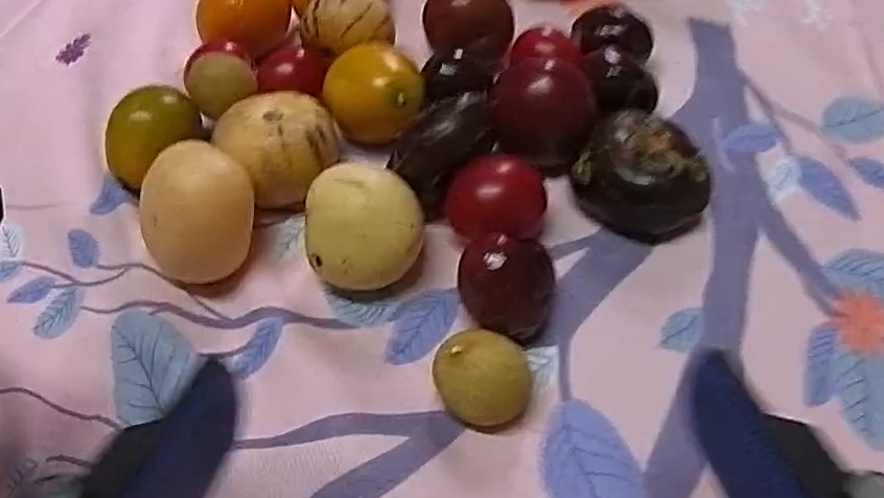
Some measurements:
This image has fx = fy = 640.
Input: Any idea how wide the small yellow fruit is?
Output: 1.1 inches
